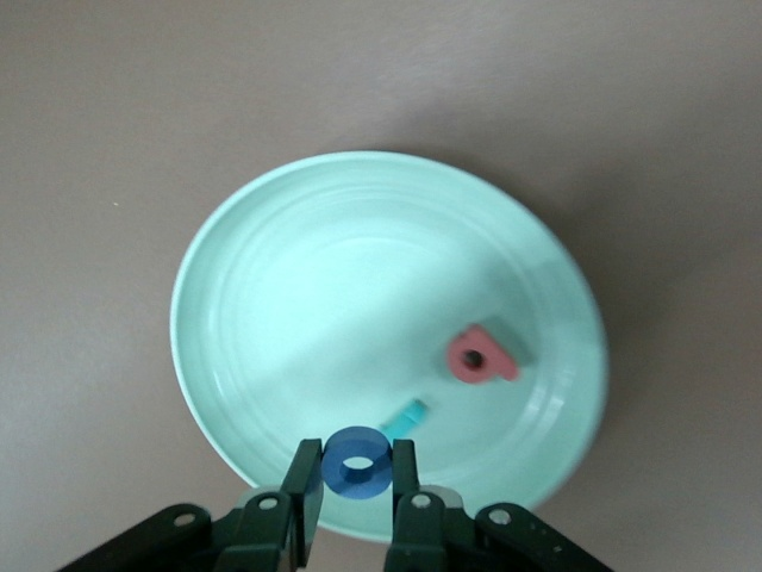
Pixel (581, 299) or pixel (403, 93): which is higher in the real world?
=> pixel (581, 299)
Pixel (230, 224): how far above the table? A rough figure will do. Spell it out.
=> two centimetres
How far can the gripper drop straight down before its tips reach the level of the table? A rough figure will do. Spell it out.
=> seven centimetres
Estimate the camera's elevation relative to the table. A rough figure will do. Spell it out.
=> twenty centimetres
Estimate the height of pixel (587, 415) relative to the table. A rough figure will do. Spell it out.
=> two centimetres
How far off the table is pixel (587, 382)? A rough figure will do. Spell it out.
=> two centimetres
